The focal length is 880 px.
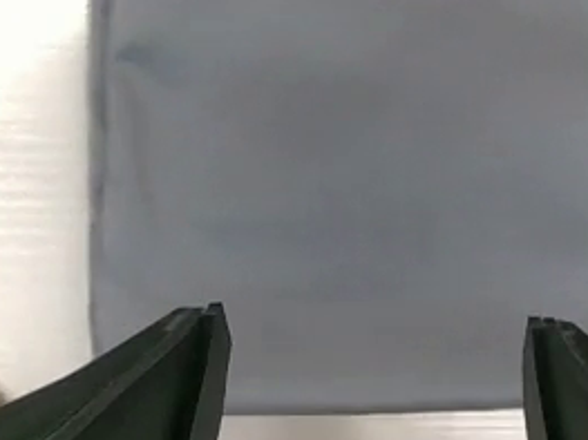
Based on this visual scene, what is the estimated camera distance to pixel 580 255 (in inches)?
14.16

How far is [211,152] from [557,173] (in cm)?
13.8

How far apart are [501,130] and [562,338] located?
22.2 centimetres

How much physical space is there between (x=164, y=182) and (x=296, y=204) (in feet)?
0.161

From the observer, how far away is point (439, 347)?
360mm

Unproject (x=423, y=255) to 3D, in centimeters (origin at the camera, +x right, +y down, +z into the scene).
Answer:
(5.2, 1.4, 34.8)

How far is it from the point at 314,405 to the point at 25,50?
0.171 meters

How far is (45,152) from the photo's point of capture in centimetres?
31.8

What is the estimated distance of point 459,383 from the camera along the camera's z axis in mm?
365

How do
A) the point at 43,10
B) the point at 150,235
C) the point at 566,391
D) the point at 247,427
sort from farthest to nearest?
1. the point at 247,427
2. the point at 150,235
3. the point at 43,10
4. the point at 566,391

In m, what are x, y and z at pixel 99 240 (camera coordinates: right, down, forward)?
(-0.069, 0.007, 0.326)

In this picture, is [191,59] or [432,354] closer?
[191,59]

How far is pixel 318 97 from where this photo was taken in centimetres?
32.5

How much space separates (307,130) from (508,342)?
126 millimetres

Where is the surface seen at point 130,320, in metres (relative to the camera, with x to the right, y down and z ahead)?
(-0.059, 0.037, 0.333)

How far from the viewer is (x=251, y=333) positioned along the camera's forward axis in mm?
344

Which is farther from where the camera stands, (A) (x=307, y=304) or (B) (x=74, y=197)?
(A) (x=307, y=304)

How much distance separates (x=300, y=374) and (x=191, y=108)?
113 millimetres

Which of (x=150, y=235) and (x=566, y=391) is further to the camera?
(x=150, y=235)

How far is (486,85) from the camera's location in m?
0.334

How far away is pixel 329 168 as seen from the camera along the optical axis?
0.333 meters

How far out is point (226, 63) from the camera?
12.45 inches

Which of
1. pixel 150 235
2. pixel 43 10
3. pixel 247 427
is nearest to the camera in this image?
pixel 43 10
